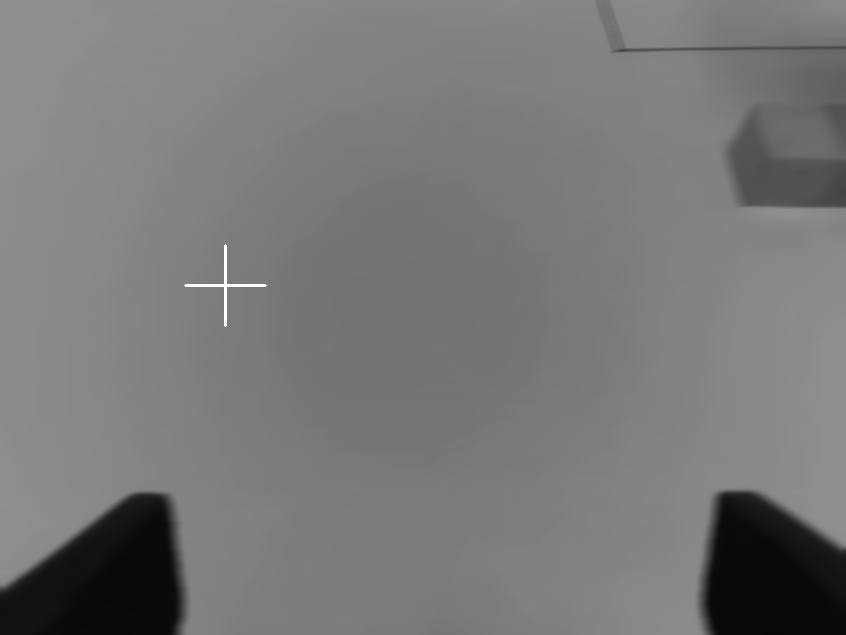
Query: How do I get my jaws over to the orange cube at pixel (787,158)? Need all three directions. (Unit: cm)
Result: right: 20.0 centimetres; up: 0.8 centimetres; forward: 28.0 centimetres
